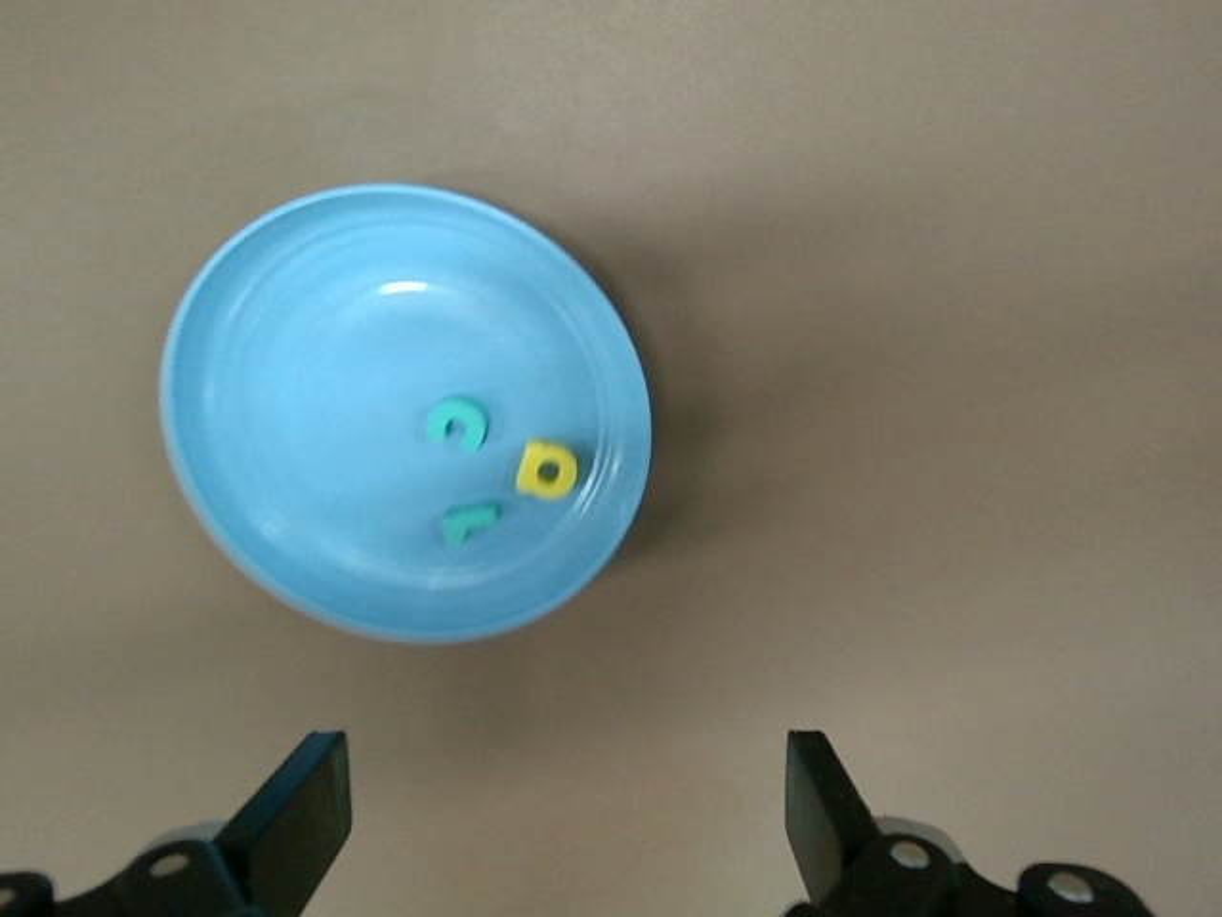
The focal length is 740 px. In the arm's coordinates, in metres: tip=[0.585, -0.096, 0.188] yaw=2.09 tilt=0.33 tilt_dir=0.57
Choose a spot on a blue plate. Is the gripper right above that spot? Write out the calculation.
Blue plate: pixel (285, 383)
Spot straight below the gripper: (584, 443)
Offset right in the image ≈ -0.125 m
Offset up in the image ≈ 0.031 m
Image right, in the arm's axes = (cos(yaw), sin(yaw)) = (cos(2.09), sin(2.09)) = (-0.496, 0.868)
Image up, in the arm's axes = (-sin(yaw), cos(yaw)) = (-0.868, -0.496)
Move = offset right × image right + offset up × image up = -0.125 × (-0.496, 0.868) + 0.031 × (-0.868, -0.496) = (0.035, -0.124) m
New position = tip + move = (0.585, -0.096) + (0.035, -0.124) = (0.620, -0.220) m
Distance to move = √(0.035² + (-0.124)²) = 0.129 m
Lined up (within 0.02 m)? 0.129 ≥ 0.02, so no
